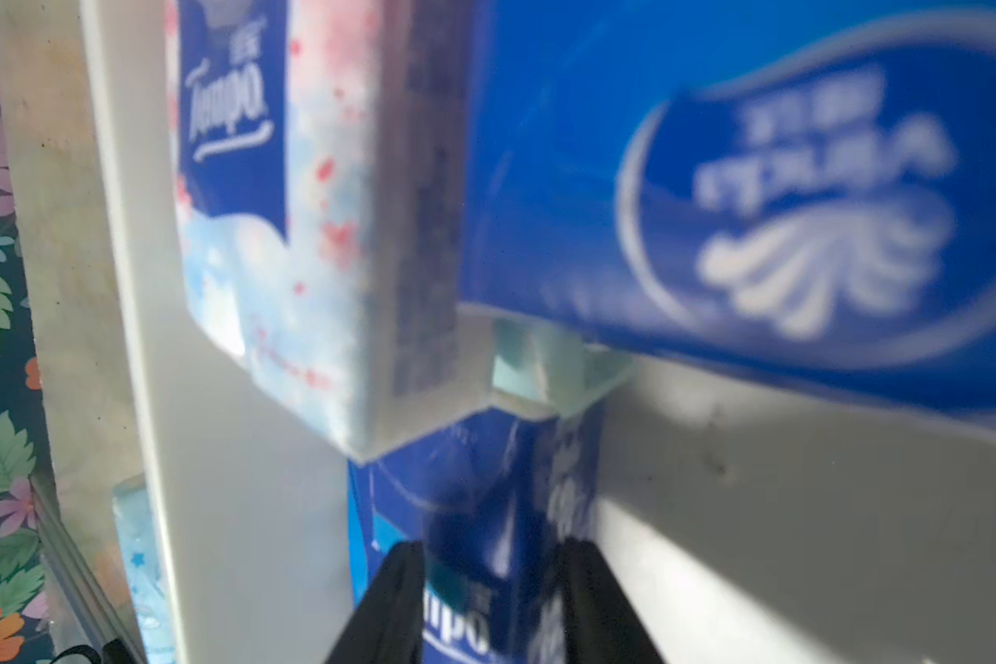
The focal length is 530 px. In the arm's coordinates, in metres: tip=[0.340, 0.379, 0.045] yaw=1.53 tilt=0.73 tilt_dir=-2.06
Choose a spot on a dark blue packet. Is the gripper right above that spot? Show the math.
Dark blue packet: pixel (465, 479)
Going straight down, the gripper lands at: (471, 574)
Gap right in the image ≈ 0.002 m
Gap up in the image ≈ 0.020 m
Image right, in the arm's axes = (cos(yaw), sin(yaw)) = (cos(1.53), sin(1.53)) = (0.041, 0.999)
Image up, in the arm's axes = (-sin(yaw), cos(yaw)) = (-0.999, 0.041)
Move = gap right * image right + gap up * image up = 0.002 * (0.041, 0.999) + 0.020 * (-0.999, 0.041) = (-0.020, 0.003) m
Target = tip + move = (0.340, 0.379) + (-0.020, 0.003) = (0.320, 0.382) m
Length of the move = sqrt((-0.020)^2 + 0.003^2) = 0.02022 m
Lined up (within 0.02 m)? 0.02022 >= 0.02, so no
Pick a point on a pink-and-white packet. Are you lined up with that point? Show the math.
Pink-and-white packet: pixel (269, 139)
Going straight down, the gripper lands at: (471, 574)
Gap right in the image ≈ -0.001 m
Gap up in the image ≈ 0.069 m
Image right, in the arm's axes = (cos(yaw), sin(yaw)) = (cos(1.53), sin(1.53)) = (0.041, 0.999)
Image up, in the arm's axes = (-sin(yaw), cos(yaw)) = (-0.999, 0.041)
Move = gap right * image right + gap up * image up = -0.001 * (0.041, 0.999) + 0.069 * (-0.999, 0.041) = (-0.069, 0.002) m
Target = tip + move = (0.340, 0.379) + (-0.069, 0.002) = (0.271, 0.381) m
Length of the move = sqrt((-0.069)^2 + 0.002^2) = 0.069 m
Lined up (within 0.02 m)? 0.069 >= 0.02, so no
